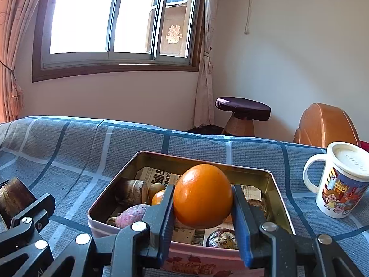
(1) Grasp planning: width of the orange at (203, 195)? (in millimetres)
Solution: 32 millimetres
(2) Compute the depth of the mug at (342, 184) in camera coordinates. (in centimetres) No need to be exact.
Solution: 21 centimetres
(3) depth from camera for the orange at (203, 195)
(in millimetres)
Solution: 94 millimetres
